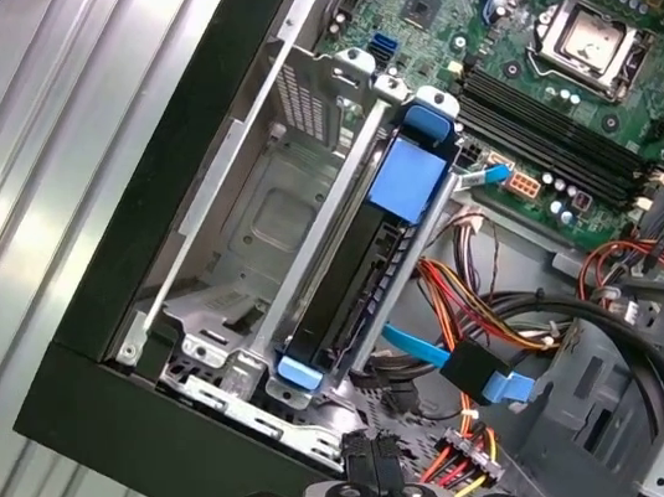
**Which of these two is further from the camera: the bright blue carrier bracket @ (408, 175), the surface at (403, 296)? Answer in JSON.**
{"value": "surface at (403, 296)"}

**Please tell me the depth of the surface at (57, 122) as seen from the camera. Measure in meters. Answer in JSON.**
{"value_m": 0.345}

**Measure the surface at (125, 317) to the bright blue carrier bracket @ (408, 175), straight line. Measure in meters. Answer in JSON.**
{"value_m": 0.115}

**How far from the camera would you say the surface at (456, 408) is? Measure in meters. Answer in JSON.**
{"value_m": 0.341}

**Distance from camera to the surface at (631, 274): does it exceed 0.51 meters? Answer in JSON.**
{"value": false}

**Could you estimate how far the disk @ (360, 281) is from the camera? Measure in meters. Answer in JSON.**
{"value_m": 0.192}

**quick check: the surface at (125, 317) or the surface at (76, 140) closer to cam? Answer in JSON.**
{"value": "surface at (125, 317)"}

